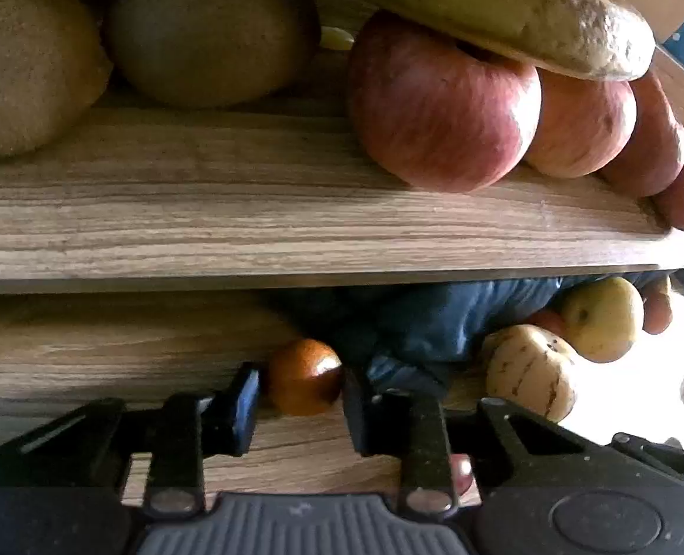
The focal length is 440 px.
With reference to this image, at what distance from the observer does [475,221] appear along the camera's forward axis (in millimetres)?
151

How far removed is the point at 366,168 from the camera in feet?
0.460

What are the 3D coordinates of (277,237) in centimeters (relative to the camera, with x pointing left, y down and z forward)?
(1.8, -1.1, 12.0)

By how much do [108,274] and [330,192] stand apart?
6.9cm

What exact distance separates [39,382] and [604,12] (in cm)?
21.7

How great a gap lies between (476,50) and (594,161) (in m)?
0.085

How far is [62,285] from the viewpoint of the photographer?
0.318 feet

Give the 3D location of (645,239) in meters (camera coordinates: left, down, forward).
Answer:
(-0.175, -0.020, 0.205)

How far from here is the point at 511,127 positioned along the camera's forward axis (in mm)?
108

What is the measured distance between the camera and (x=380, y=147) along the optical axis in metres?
0.119

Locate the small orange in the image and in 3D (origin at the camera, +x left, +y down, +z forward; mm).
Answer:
(304, 376), at (12, 32, 135)

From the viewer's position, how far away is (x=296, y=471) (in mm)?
158

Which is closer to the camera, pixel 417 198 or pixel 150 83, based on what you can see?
pixel 150 83

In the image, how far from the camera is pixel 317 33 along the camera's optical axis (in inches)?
4.60

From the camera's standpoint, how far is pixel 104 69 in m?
0.096

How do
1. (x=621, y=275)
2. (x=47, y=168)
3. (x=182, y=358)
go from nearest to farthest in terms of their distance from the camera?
(x=47, y=168)
(x=182, y=358)
(x=621, y=275)

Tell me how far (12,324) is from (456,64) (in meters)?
0.180

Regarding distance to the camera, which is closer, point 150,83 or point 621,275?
point 150,83
